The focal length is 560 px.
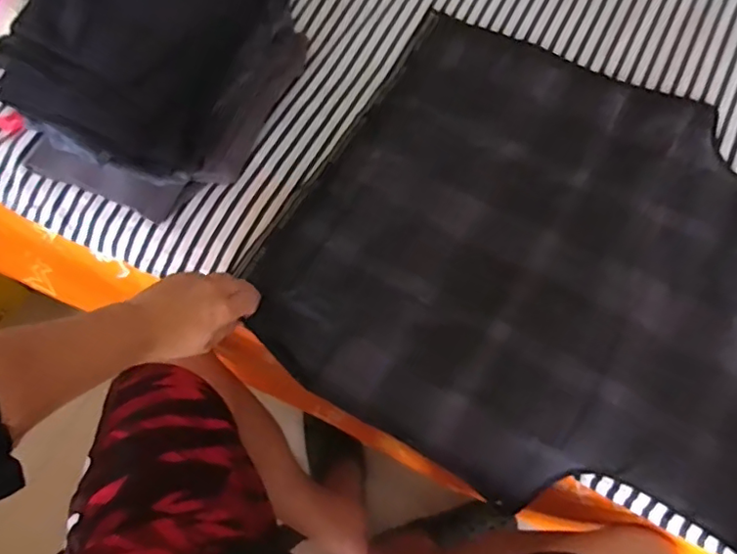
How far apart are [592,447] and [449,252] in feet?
0.873

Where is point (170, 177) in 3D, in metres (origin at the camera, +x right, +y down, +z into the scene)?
(-0.236, -0.116, 0.666)

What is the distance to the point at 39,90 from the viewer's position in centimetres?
62.3

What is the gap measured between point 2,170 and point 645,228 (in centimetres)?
83.0

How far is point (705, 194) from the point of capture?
0.701 meters

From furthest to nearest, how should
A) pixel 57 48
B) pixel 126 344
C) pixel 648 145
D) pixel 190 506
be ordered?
pixel 648 145, pixel 57 48, pixel 190 506, pixel 126 344

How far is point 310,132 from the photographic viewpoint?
0.775 metres

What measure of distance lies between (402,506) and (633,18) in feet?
2.768

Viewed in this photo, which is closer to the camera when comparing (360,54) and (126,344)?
(126,344)

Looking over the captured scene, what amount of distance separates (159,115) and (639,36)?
0.671 m

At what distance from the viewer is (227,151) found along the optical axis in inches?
28.74

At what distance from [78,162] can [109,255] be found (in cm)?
12.5

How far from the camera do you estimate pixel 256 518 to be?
1.833 feet

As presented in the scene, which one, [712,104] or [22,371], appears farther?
[712,104]

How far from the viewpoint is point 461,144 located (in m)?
0.734

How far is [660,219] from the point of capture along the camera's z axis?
692 millimetres

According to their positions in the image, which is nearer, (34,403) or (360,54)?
(34,403)

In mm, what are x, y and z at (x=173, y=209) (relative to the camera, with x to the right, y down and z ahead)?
(-248, -83, 707)

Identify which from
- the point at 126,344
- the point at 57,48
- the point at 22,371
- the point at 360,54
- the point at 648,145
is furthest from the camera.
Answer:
the point at 360,54

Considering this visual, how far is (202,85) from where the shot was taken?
64.3cm

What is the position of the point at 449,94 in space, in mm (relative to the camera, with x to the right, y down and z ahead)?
(106, -241, 761)

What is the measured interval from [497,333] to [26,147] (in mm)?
657

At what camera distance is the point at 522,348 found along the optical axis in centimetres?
61.7
